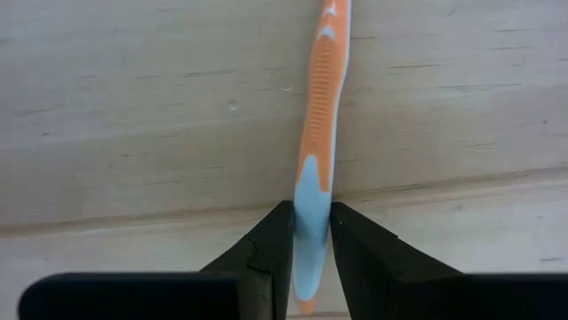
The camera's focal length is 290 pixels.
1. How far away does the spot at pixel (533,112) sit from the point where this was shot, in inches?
3.8 inches
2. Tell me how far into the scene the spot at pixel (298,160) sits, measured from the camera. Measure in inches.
4.0 inches
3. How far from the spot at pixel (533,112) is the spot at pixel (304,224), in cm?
8.7 centimetres
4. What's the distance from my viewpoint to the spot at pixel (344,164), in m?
0.102 metres
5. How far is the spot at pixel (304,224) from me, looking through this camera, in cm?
10.1 centimetres
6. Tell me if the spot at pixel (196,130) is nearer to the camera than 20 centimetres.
yes
